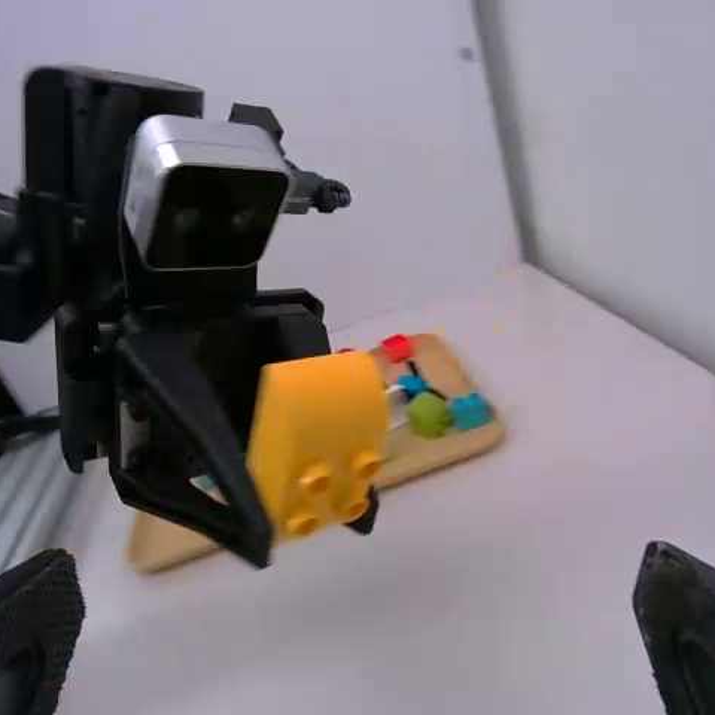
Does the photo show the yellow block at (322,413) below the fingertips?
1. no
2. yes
1.
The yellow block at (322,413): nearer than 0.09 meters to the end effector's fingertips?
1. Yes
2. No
1.
